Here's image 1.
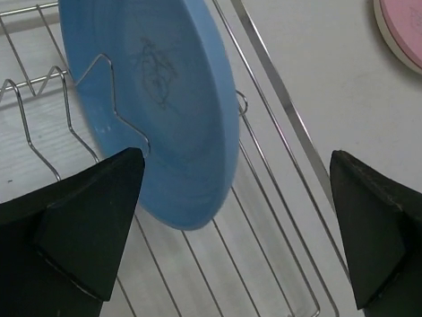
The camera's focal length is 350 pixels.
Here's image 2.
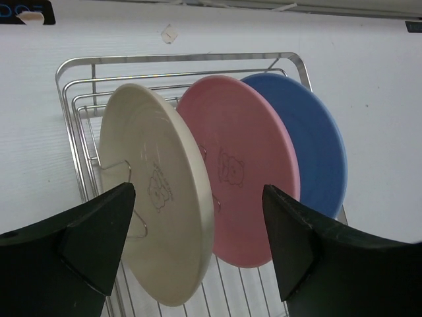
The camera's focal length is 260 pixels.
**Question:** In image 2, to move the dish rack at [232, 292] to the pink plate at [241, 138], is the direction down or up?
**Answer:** up

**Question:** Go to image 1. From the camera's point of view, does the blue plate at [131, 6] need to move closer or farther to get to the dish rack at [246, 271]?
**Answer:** farther

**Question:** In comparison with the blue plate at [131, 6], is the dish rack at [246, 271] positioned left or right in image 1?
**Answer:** right

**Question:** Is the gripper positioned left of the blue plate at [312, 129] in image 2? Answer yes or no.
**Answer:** Yes

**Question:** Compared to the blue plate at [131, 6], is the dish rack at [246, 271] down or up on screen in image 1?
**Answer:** down

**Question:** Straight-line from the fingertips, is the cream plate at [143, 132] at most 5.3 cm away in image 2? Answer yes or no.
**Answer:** No

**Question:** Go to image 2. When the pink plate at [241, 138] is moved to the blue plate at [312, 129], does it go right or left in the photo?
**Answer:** right

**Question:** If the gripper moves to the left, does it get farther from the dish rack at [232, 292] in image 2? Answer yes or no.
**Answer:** Yes

